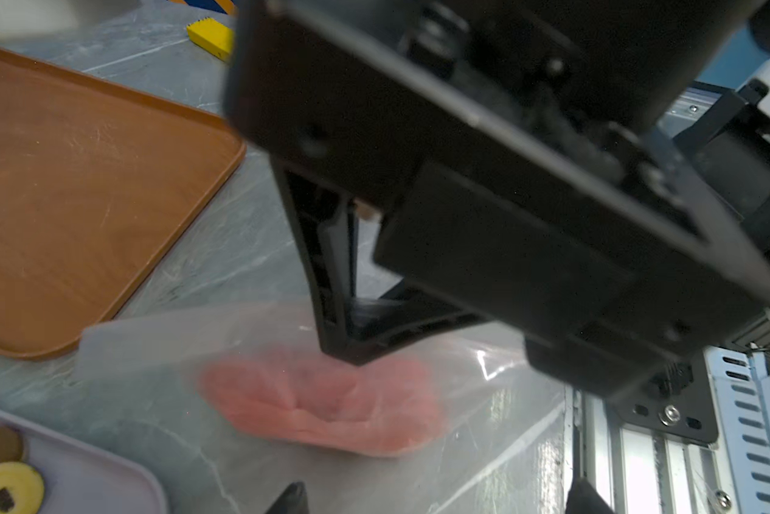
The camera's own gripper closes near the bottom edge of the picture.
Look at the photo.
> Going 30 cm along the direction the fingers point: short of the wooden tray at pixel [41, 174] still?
no
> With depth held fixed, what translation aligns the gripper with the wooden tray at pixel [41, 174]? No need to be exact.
left: 30 cm, then up: 1 cm
